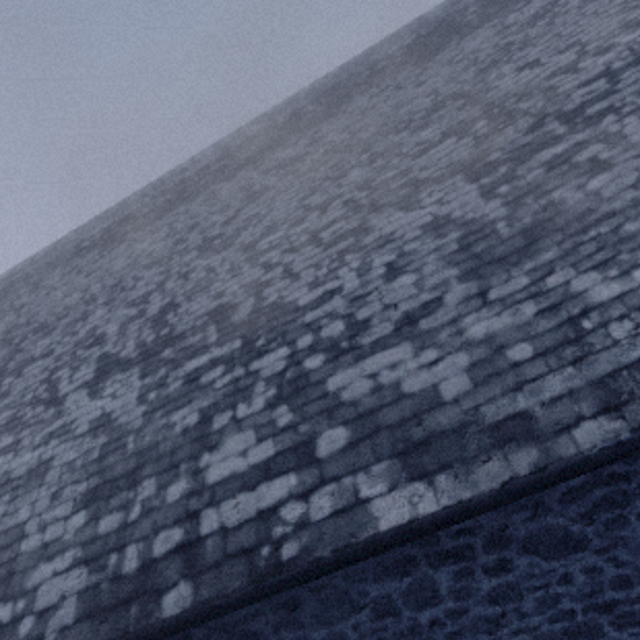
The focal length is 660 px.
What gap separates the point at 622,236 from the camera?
612 centimetres

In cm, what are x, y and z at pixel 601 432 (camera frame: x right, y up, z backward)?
(203, -80, -496)

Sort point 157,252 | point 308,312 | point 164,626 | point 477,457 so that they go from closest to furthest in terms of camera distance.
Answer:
point 477,457
point 164,626
point 308,312
point 157,252

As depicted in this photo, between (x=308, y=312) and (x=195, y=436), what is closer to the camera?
(x=195, y=436)

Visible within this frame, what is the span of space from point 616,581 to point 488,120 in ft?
18.9

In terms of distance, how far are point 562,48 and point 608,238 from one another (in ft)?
13.1

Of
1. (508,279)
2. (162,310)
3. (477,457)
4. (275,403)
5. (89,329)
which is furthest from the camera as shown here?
(89,329)

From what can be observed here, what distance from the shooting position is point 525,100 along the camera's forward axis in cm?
853

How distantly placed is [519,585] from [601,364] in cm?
183

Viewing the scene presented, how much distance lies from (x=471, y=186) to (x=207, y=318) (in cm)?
376

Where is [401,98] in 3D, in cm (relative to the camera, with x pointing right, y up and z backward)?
(128, 357, -1051)

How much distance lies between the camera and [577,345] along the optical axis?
18.3 ft

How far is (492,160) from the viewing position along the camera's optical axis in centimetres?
802

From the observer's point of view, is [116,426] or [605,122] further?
[116,426]

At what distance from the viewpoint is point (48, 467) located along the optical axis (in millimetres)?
8220

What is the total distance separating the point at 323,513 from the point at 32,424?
5344mm

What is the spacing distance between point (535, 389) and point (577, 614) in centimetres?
169

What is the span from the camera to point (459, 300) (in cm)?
664

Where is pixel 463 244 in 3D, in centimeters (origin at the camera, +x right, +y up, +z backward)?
(153, 83, -721)

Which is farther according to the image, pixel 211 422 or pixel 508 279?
pixel 211 422

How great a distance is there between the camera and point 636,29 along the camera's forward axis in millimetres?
8271

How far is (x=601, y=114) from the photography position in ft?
24.6

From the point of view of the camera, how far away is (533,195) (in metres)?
7.17
